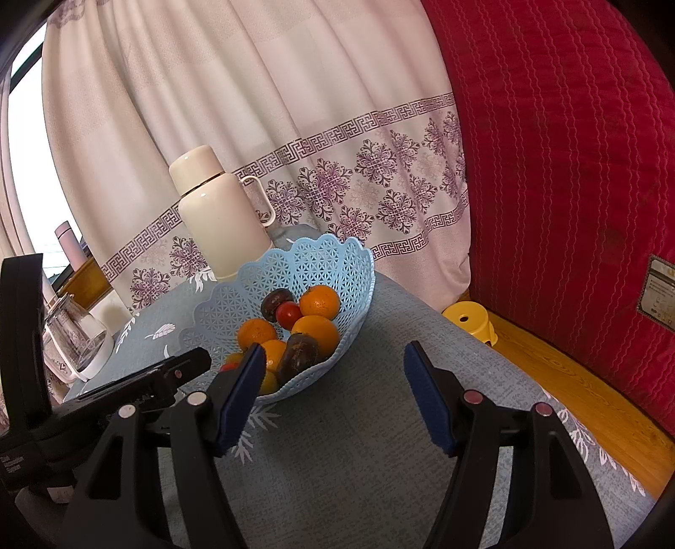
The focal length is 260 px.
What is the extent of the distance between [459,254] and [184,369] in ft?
3.290

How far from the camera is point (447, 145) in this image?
2.590 feet

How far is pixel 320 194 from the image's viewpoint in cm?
61.7

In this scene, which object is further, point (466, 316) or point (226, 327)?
point (466, 316)

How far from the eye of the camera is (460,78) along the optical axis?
0.661 meters

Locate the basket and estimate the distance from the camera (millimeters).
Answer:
[338,270], 280 millimeters

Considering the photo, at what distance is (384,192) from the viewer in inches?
28.68

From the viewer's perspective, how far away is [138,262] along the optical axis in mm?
559

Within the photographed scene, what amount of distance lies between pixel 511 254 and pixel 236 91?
1.034 meters

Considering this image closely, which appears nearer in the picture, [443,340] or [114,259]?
[443,340]

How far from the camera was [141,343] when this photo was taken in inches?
15.46

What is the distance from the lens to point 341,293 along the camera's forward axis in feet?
0.880

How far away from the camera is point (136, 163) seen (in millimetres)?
463

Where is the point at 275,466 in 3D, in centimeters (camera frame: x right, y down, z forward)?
(-4.1, 13.0, 14.3)

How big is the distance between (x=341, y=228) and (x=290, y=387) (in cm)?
59.5

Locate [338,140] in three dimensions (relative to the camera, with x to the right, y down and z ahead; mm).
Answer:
(11, -391, 667)

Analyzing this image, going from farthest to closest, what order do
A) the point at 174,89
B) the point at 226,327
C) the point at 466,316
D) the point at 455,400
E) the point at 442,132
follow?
the point at 466,316 > the point at 442,132 > the point at 174,89 > the point at 226,327 > the point at 455,400

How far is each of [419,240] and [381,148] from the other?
1.077ft
